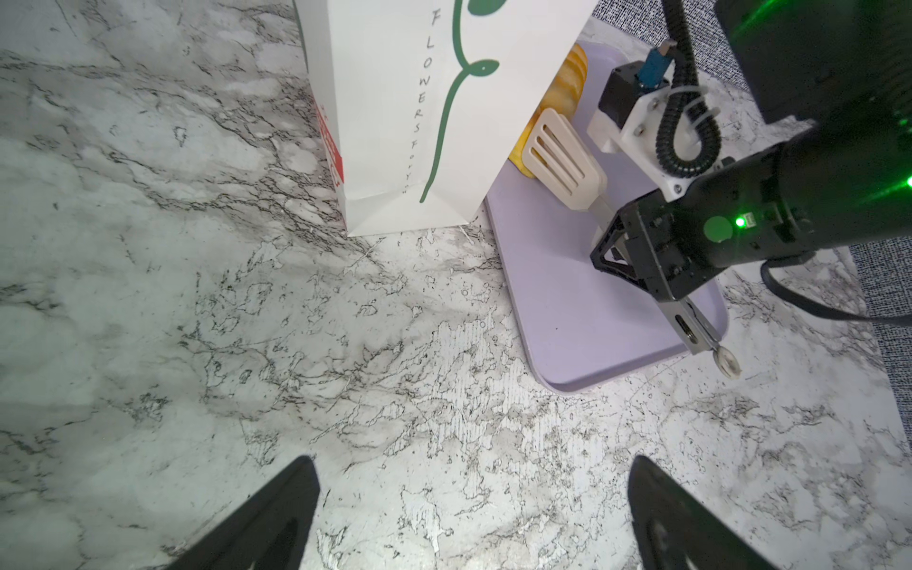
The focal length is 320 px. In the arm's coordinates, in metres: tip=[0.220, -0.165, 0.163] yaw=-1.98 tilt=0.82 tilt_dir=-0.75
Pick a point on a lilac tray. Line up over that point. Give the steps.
Lilac tray: at (596, 331)
Spot straight below the gripper: (394, 428)
Error right in the picture ≈ 0.191 m
Error up in the picture ≈ 0.077 m
Picture right, in the arm's axes = (cos(yaw), sin(yaw)) = (cos(-1.98), sin(-1.98)) = (-0.398, -0.917)
Picture up, in the arm's axes = (-sin(yaw), cos(yaw)) = (0.917, -0.398)
Move = error right × picture right + error up × picture up = 0.191 × (-0.398, -0.917) + 0.077 × (0.917, -0.398) = (-0.005, -0.206) m
Target = tip + move = (0.220, -0.165) + (-0.005, -0.206) = (0.215, -0.371) m
Distance to move = √((-0.005)² + (-0.206)²) = 0.206 m
Lined up already (within 0.02 m)? 0.206 ≥ 0.02, so no
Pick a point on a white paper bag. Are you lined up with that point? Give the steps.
White paper bag: at (432, 76)
Spot straight below the gripper: (394, 428)
Error right in the picture ≈ -0.011 m (measured in the arm's xy plane; from this camera angle, the point appears right of the landing spot)
Error up in the picture ≈ 0.156 m
Picture right, in the arm's axes = (cos(yaw), sin(yaw)) = (cos(-1.98), sin(-1.98)) = (-0.398, -0.917)
Picture up, in the arm's axes = (-sin(yaw), cos(yaw)) = (0.917, -0.398)
Move = error right × picture right + error up × picture up = -0.011 × (-0.398, -0.917) + 0.156 × (0.917, -0.398) = (0.147, -0.052) m
Target = tip + move = (0.220, -0.165) + (0.147, -0.052) = (0.367, -0.217) m
Distance to move = √(0.147² + (-0.052)²) = 0.156 m
Lined up (within 0.02 m)? 0.156 ≥ 0.02, so no
